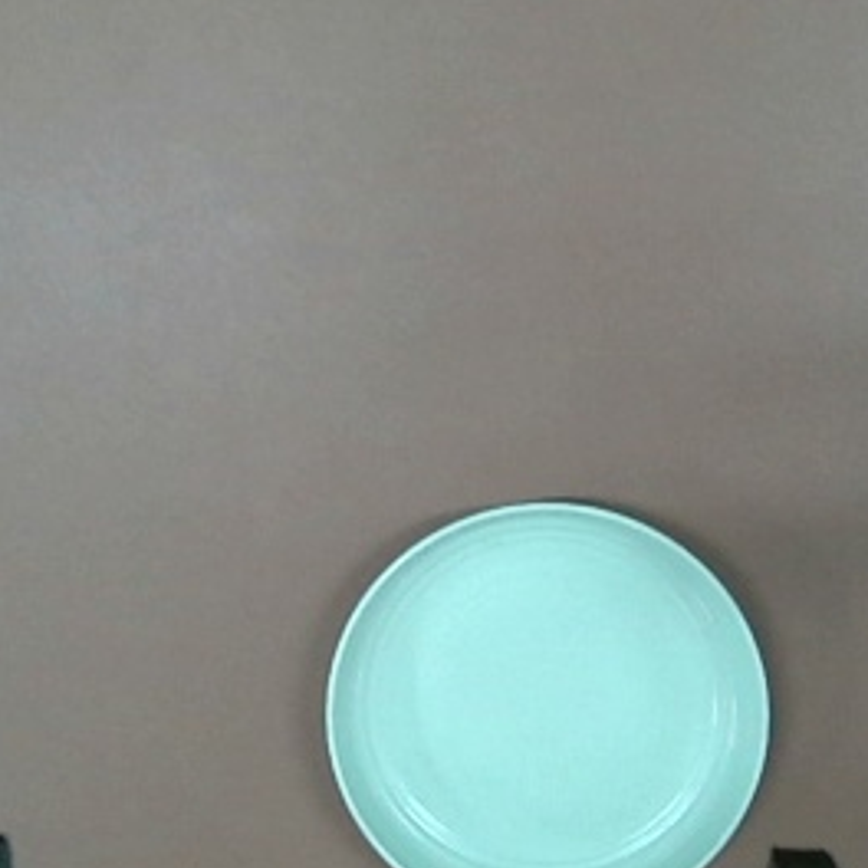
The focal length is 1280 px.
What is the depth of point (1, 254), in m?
0.581
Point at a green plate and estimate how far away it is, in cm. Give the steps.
Position in the image: (547, 715)
Edges: (323, 716), (771, 716)
Size in the image = 771 - 323 = 448 px
Real size ≈ 20.2 cm
Distance from the camera = focal length * real size / size in the image = 1280 * 20.2 / 448 = 57.7 cm
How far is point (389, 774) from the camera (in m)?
0.596
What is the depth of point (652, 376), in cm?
58.5
